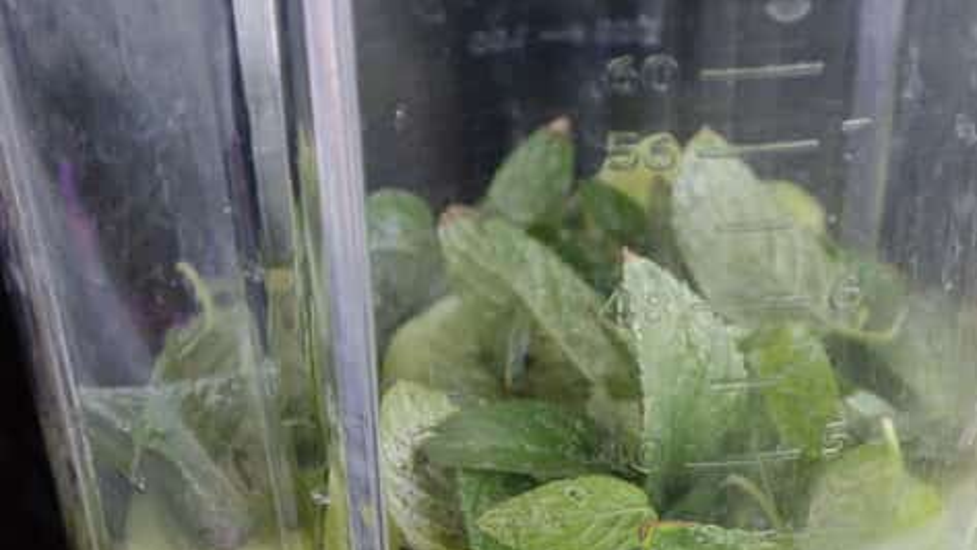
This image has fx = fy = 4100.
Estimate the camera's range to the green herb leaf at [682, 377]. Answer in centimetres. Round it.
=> 48 centimeters
